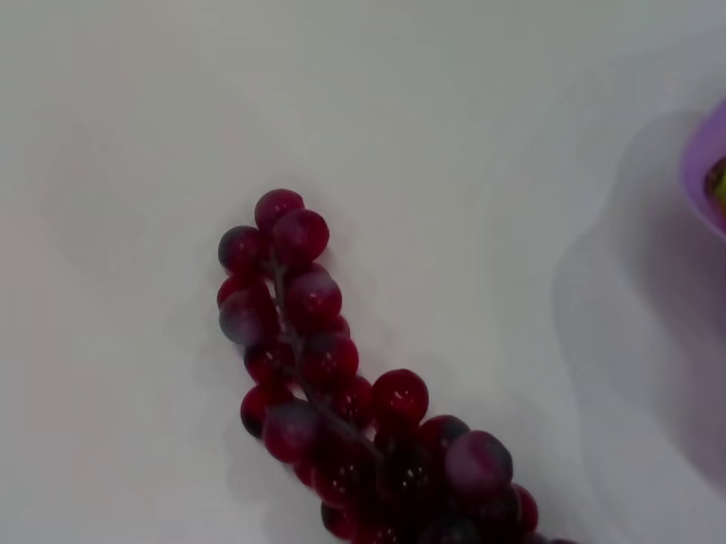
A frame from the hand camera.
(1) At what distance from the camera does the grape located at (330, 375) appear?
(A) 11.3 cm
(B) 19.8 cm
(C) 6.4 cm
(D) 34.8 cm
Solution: B
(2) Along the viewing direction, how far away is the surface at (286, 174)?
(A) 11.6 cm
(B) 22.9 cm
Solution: B
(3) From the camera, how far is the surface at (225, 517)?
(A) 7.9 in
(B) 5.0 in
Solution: A
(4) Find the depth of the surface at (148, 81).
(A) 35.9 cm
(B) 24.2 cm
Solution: B
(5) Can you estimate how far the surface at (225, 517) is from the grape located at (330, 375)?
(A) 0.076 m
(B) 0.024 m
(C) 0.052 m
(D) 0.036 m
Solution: C
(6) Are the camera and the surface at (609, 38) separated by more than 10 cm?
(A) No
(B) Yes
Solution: B
